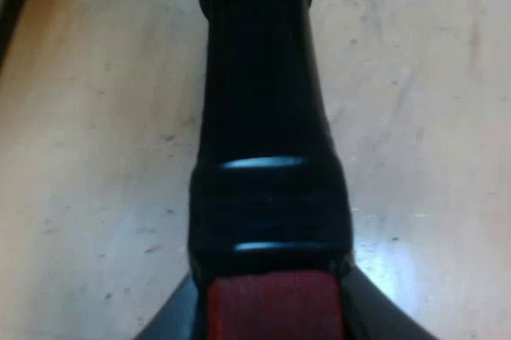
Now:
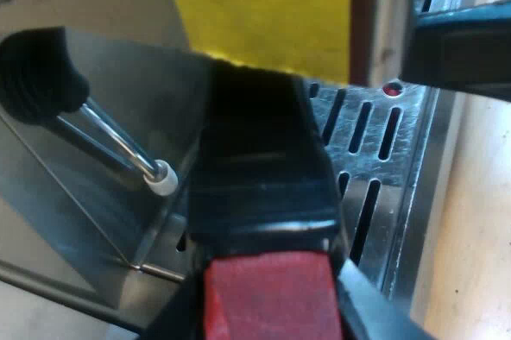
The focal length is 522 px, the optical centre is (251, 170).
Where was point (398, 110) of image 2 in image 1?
out of view
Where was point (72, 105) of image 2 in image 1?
out of view
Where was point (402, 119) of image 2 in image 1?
out of view
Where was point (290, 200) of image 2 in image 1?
moved
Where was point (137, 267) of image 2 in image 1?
out of view
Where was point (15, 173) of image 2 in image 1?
out of view
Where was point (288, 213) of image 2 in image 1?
moved
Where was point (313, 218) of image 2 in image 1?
moved
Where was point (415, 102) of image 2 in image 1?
out of view
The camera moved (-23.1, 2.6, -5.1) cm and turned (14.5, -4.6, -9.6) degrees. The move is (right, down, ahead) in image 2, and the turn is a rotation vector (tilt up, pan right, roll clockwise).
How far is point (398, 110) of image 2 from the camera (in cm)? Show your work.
In image 1: out of view, so can't triangulate
Depth by eye ≈ 29.0 cm
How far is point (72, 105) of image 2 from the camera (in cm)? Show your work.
In image 1: out of view, so can't triangulate
Depth by eye ≈ 16.6 cm
